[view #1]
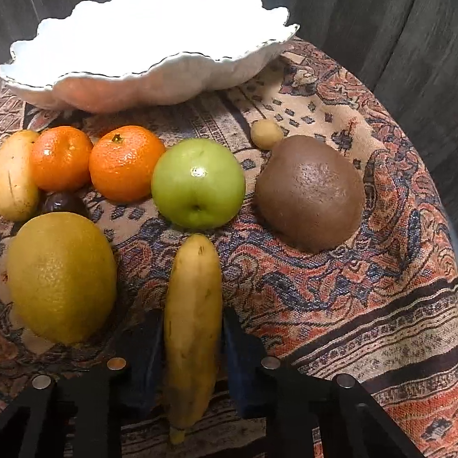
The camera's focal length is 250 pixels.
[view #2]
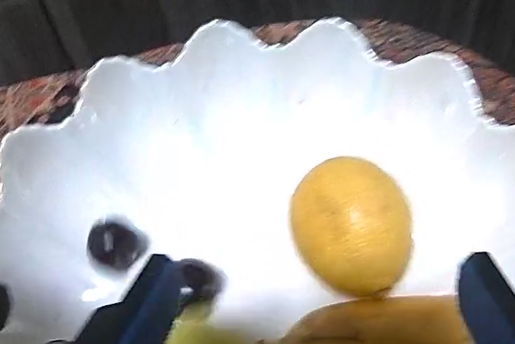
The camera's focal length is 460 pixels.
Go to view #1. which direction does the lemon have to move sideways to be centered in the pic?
right

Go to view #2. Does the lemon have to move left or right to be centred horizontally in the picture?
left

